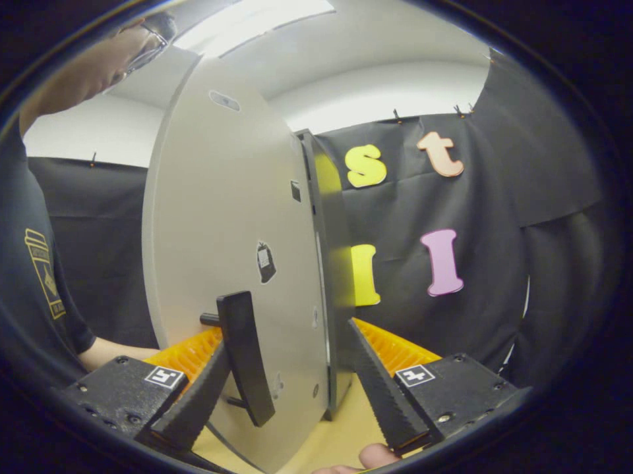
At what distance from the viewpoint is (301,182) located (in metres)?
0.445

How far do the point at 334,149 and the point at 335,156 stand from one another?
0.204 feet

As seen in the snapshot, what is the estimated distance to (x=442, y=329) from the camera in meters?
0.770

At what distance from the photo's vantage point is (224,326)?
11.6 cm

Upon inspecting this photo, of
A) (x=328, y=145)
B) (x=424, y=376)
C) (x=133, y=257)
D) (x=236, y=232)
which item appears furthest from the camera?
(x=328, y=145)

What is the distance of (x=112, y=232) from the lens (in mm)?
756

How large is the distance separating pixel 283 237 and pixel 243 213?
4.01 inches

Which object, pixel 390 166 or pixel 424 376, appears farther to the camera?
pixel 390 166

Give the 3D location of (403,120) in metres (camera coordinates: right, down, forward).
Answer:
(0.561, -0.811, 1.041)

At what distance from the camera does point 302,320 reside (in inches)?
13.24

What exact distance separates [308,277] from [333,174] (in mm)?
431

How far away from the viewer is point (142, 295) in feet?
2.347

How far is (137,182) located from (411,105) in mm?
1824

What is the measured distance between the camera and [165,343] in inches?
3.95

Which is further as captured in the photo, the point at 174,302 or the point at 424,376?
the point at 174,302

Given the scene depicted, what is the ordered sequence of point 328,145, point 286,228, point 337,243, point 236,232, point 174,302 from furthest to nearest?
point 328,145, point 337,243, point 286,228, point 236,232, point 174,302

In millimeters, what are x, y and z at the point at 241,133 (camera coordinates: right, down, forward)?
(-96, -160, 240)

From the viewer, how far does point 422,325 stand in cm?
81.6

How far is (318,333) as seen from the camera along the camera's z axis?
0.405m

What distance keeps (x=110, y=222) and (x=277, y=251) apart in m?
1.205

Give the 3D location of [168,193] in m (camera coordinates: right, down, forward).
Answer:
(-0.110, -0.039, 0.127)

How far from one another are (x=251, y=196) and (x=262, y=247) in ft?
0.240

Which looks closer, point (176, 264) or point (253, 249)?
point (176, 264)
